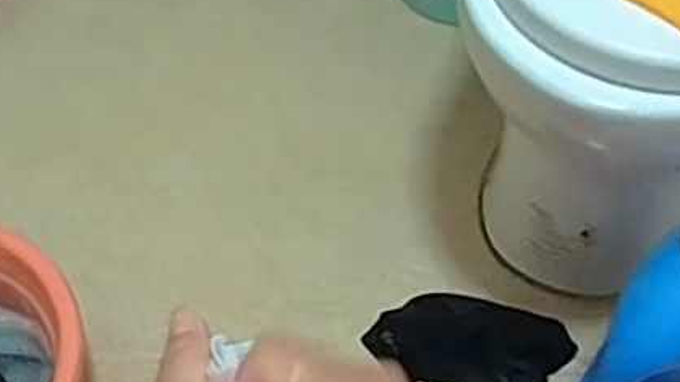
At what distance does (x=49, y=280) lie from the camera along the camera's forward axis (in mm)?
863

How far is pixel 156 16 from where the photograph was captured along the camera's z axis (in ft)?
4.130

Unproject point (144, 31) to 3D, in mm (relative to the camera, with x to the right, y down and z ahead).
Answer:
(-259, -212, 1245)

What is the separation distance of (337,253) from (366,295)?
5.9cm

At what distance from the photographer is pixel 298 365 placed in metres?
0.351

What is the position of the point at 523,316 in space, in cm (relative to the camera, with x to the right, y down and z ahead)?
(19.3, 13.1, 94.8)

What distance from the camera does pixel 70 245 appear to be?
1038 mm

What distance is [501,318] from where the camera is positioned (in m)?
0.950

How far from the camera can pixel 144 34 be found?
4.073ft

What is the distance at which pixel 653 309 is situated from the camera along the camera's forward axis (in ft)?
2.445

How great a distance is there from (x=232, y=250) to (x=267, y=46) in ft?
1.151

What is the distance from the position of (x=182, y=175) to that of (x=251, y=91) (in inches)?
7.28

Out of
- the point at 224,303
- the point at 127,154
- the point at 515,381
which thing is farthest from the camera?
the point at 127,154

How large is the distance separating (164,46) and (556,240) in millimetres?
597

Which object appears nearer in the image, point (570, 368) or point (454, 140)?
point (570, 368)

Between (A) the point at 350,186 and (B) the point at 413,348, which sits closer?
(B) the point at 413,348

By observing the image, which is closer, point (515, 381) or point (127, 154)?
point (515, 381)

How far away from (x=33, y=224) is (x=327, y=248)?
33.4 cm

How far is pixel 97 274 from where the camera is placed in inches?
39.84

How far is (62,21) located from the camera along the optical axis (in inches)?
49.14

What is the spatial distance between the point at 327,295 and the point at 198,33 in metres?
0.444

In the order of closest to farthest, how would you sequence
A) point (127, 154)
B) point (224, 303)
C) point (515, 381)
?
1. point (515, 381)
2. point (224, 303)
3. point (127, 154)

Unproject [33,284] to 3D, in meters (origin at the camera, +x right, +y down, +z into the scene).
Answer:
(-0.285, 0.087, 0.869)
